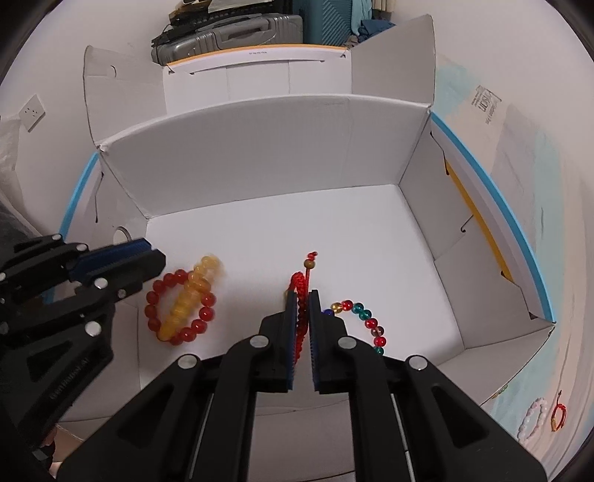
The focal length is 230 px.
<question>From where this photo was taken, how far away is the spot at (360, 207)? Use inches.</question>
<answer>~10 inches</answer>
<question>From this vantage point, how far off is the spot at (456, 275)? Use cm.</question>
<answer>~19 centimetres</answer>
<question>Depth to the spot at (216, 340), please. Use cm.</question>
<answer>~18 centimetres</answer>
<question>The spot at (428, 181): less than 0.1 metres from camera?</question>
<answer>Nope</answer>
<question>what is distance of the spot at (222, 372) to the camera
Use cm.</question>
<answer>~6 centimetres</answer>
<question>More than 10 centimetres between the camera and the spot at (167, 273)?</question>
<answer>Yep</answer>
